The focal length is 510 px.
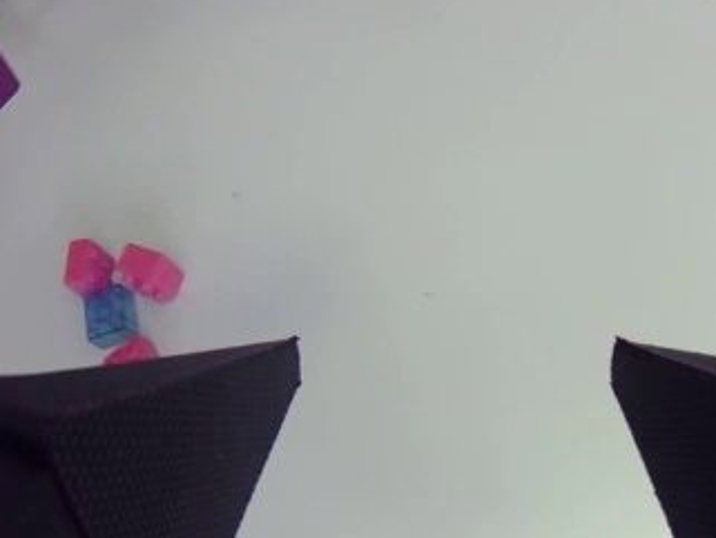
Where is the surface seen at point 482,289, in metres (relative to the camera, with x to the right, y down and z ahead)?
(0.073, 0.012, 0.291)

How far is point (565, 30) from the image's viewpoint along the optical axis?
372 mm

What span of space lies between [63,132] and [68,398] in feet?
1.44

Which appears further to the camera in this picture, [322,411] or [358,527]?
[322,411]

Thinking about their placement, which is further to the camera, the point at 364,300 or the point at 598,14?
the point at 598,14

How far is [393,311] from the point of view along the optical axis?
0.962 feet

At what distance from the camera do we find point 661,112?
327 mm

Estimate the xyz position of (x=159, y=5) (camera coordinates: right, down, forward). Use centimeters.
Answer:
(-22.3, -26.5, 45.7)

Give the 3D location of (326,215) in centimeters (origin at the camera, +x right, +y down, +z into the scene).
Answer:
(-2.0, -3.4, 32.5)

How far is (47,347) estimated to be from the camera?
314 millimetres

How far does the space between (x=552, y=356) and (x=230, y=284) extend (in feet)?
0.65

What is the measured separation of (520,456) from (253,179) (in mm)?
244

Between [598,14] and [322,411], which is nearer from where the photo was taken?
[322,411]

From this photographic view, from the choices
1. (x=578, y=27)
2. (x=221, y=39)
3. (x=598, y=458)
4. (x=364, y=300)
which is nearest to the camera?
(x=598, y=458)

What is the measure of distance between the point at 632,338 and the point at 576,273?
0.173 feet

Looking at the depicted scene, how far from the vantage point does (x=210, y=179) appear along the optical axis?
1.147 feet

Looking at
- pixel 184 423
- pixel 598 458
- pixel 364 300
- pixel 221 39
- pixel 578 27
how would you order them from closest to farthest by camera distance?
pixel 184 423
pixel 598 458
pixel 364 300
pixel 578 27
pixel 221 39

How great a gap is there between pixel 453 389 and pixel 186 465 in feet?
0.71

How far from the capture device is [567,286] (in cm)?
28.4

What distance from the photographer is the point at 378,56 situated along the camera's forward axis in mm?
379

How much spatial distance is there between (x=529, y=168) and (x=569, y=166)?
0.03 meters

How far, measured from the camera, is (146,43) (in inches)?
16.97

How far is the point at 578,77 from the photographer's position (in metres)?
0.35
